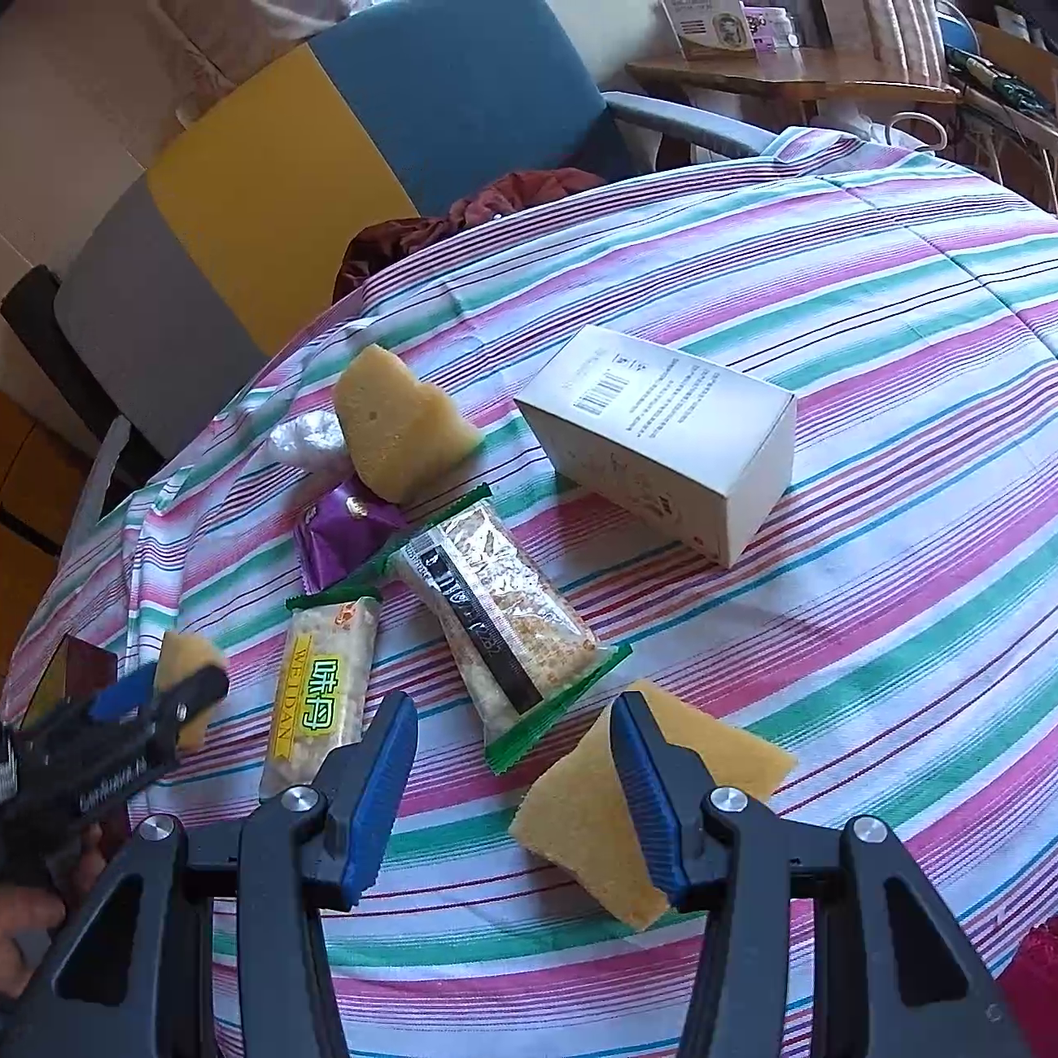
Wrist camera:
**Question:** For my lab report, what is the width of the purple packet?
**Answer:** 3.8 cm.

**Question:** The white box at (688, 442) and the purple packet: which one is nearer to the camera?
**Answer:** The white box.

